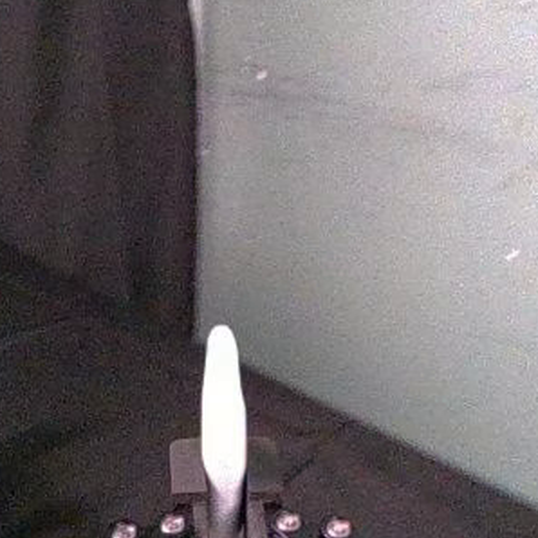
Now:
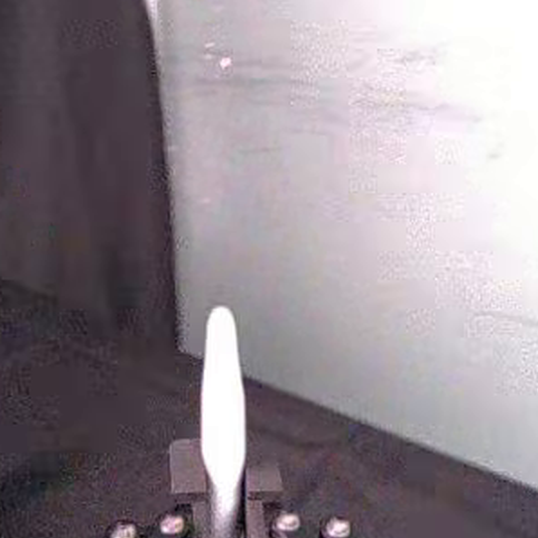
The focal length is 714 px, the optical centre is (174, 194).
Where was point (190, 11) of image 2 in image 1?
[233, 24]
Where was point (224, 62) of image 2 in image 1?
[260, 75]
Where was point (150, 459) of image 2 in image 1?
[156, 436]
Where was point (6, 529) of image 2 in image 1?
[28, 474]
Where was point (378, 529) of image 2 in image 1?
[358, 507]
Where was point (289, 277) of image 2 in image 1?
[304, 283]
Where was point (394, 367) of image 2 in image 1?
[395, 378]
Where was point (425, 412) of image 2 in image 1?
[421, 423]
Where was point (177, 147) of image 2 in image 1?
[209, 150]
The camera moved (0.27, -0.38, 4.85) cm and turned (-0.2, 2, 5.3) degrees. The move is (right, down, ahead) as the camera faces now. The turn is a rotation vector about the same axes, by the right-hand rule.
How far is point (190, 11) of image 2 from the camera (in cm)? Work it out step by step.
Match in image 1: (233, 24)
Lens distortion: small
With the camera's turn undone = (233, 24) rotated by (0.2, -2, -5.3) degrees = (192, 18)
Disparity in y = 18 - 11 = 7 px, too small to triangulate
Depth by eye ≈ 83.1 cm
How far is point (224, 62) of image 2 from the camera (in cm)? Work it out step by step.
Match in image 1: (260, 75)
Lens distortion: small
With the camera's turn undone = (260, 75) rotated by (0.2, -2, -5.3) degrees = (223, 67)
Disparity in y = 67 - 62 = 5 px, too small to triangulate
Depth by eye ≈ 81.7 cm
